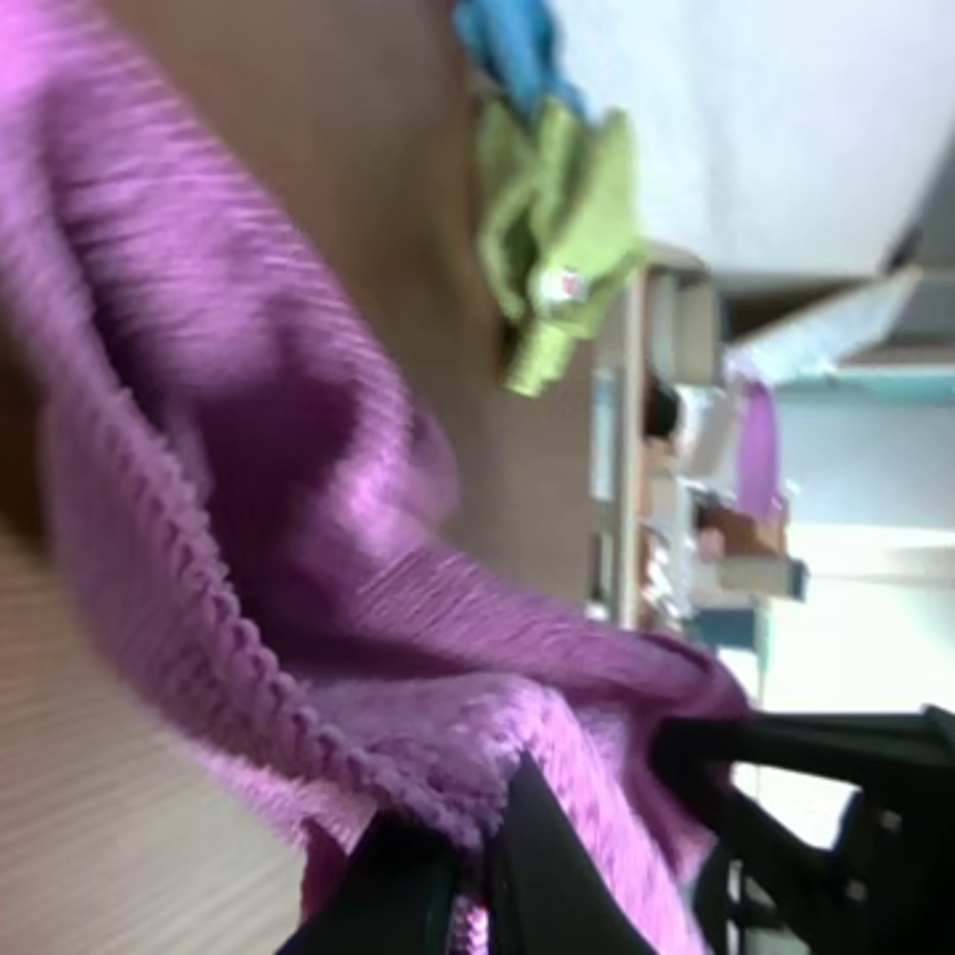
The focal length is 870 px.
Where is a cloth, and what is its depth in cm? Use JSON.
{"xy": [558, 224], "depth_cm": 53.8}
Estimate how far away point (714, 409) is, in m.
1.45
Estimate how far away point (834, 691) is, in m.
3.04
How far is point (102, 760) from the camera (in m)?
0.24
